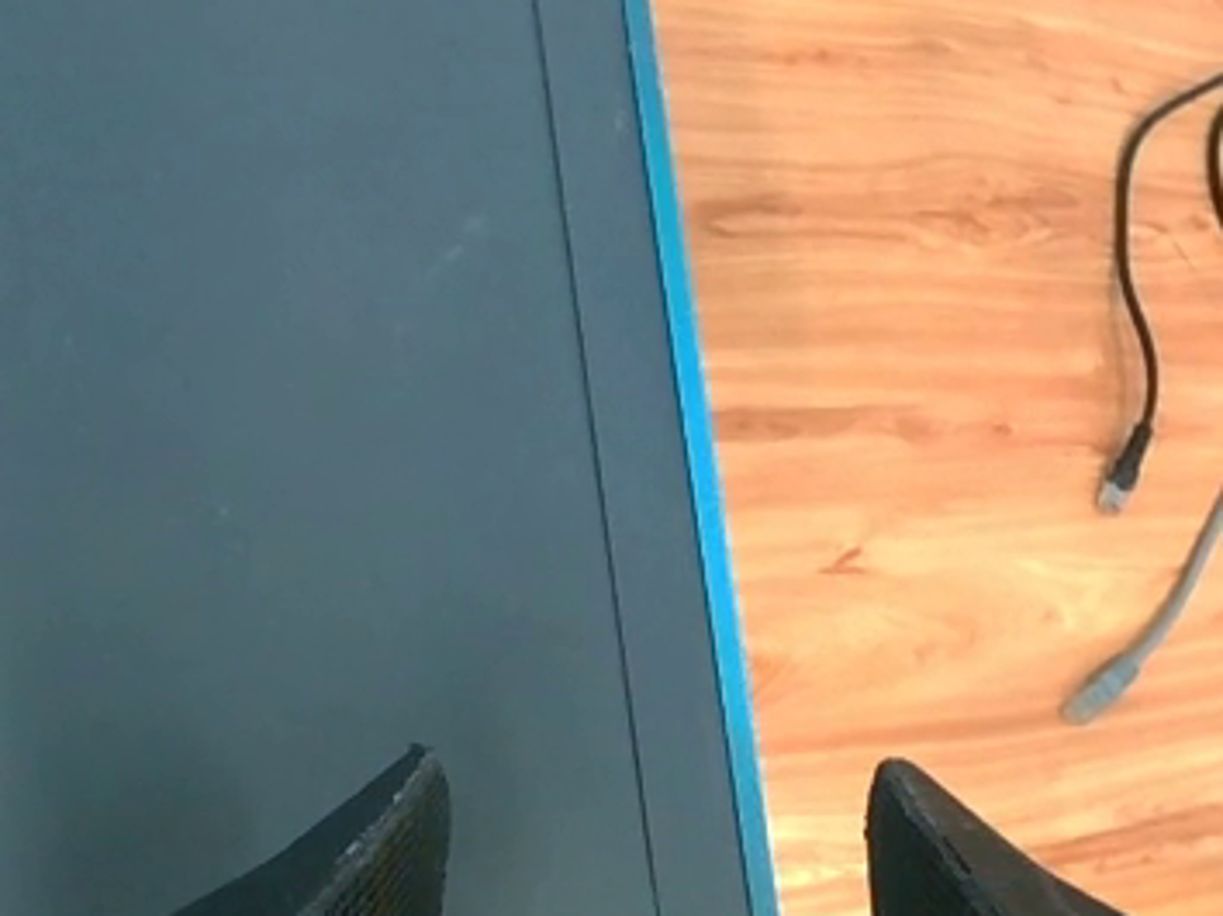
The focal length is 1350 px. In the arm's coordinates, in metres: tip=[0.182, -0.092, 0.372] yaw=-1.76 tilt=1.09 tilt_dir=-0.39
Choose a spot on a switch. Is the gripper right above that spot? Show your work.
Switch: at (22, 347)
Spot straight below the gripper: (530, 801)
Offset right in the picture ≈ -0.072 m
Offset up in the picture ≈ 0.057 m
Picture right, in the arm's axes = (cos(yaw), sin(yaw)) = (cos(-1.76), sin(-1.76)) = (-0.188, -0.982)
Picture up, in the arm's axes = (-sin(yaw), cos(yaw)) = (0.982, -0.188)
Move = offset right · picture right + offset up · picture up = -0.072 · (-0.188, -0.982) + 0.057 · (0.982, -0.188) = (0.070, 0.060) m
Goal = tip + move = (0.182, -0.092) + (0.070, 0.060) = (0.252, -0.032) m
Length of the move = √(0.070² + 0.060²) = 0.092 m
Lined up (within 0.02 m)? 0.092 ≥ 0.02, so no
